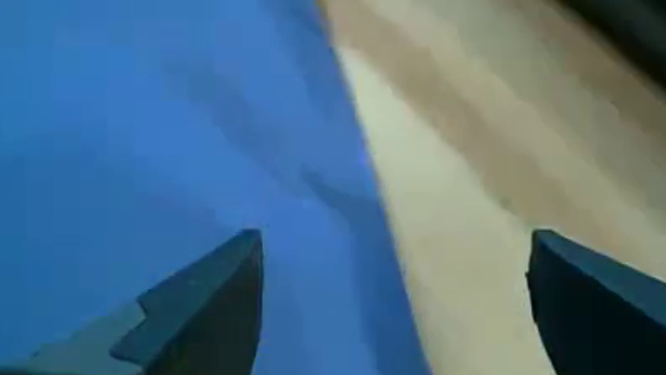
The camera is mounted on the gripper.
Q: How far ahead, along the approach direction, is the blue paper at pixel column 64, row 111 from the gripper fingers?
[a] 187 millimetres
[b] 362 millimetres
[c] 97 millimetres
A: [c] 97 millimetres
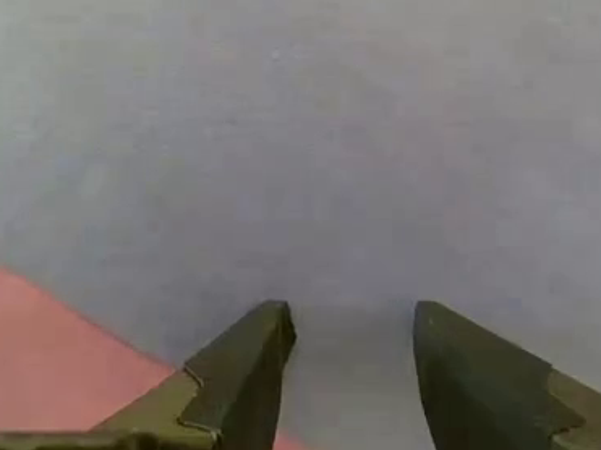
Q: How far ahead, along the approach direction, is the blue sheet at pixel column 417, row 128 from the gripper fingers, in mm?
A: 7 millimetres
